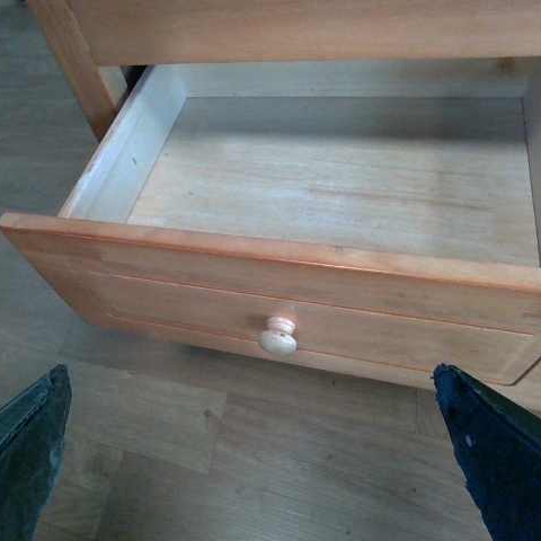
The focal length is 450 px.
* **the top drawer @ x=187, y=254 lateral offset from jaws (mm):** left: 21
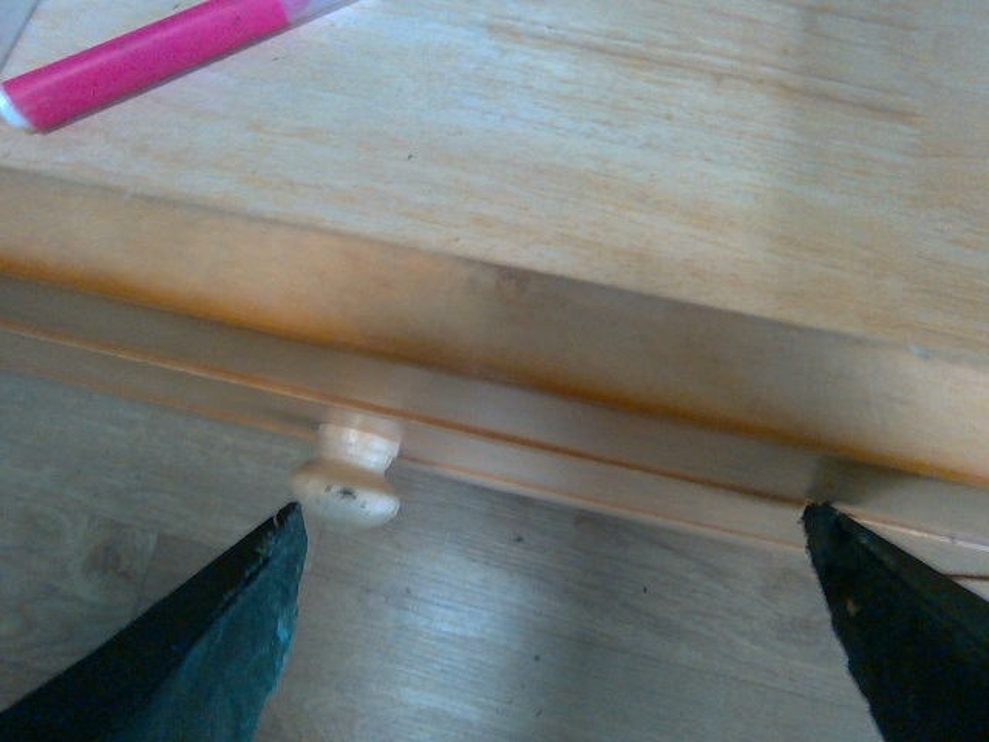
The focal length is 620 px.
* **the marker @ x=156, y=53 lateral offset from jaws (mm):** left: 114
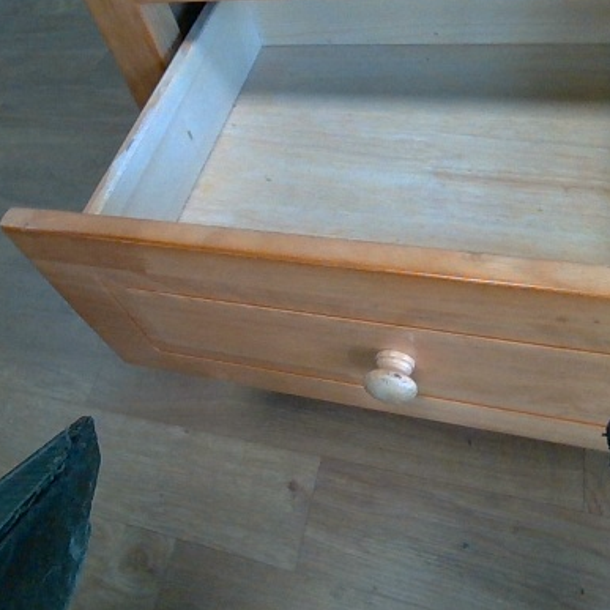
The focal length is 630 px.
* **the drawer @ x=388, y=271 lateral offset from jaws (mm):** right: 27
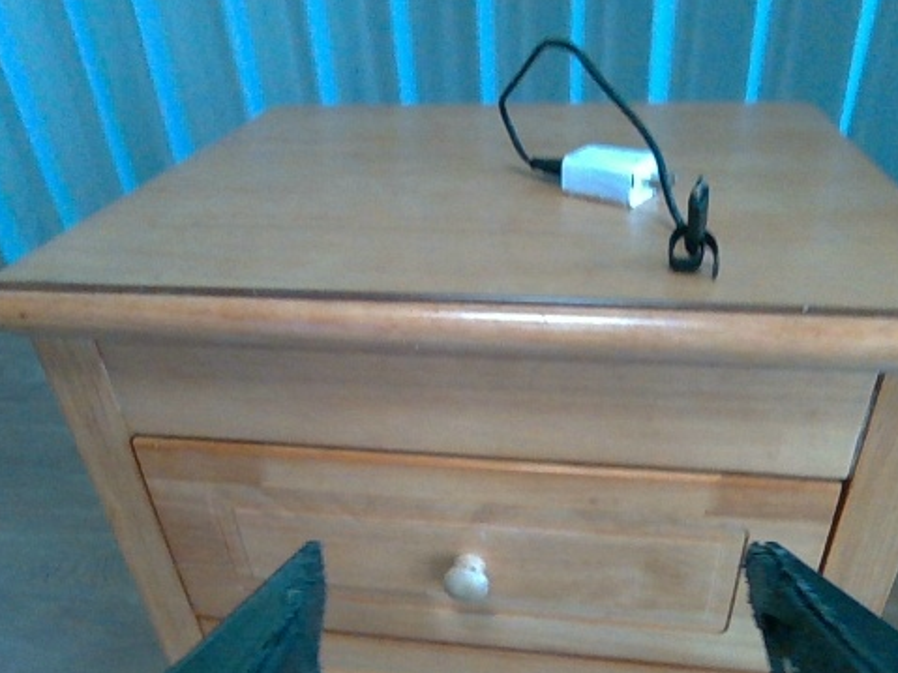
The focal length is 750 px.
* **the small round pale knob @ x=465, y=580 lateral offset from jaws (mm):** left: 9
